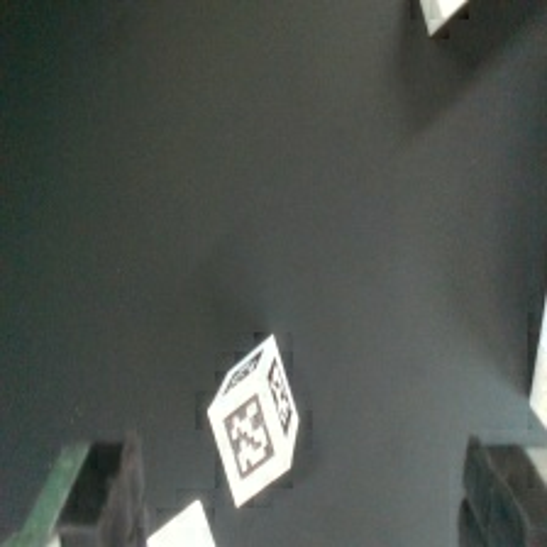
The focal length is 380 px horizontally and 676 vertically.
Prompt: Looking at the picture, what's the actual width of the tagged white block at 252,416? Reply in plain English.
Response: 4.1 centimeters, roughly.

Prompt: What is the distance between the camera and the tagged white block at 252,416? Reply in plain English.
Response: 18.3 centimeters from the camera.

